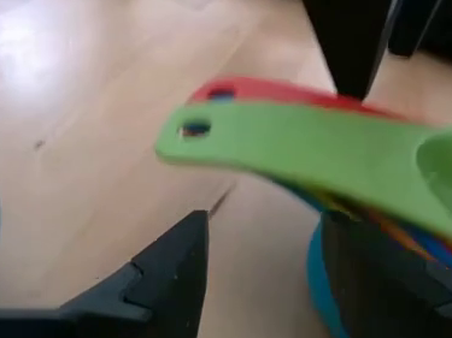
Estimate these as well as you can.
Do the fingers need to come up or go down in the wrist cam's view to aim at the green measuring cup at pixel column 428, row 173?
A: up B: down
A
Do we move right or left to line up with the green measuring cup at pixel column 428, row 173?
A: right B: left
A
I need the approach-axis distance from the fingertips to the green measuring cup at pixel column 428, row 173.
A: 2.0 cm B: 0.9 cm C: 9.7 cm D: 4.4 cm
A
